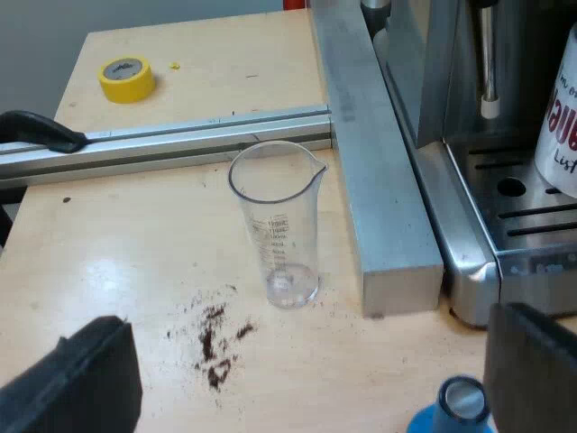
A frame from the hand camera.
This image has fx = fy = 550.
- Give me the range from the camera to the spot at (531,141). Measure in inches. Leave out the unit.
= 16.0
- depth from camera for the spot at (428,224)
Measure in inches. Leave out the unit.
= 14.6
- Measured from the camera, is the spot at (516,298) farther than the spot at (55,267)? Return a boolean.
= false
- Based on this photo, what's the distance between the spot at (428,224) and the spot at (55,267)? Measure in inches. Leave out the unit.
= 11.7
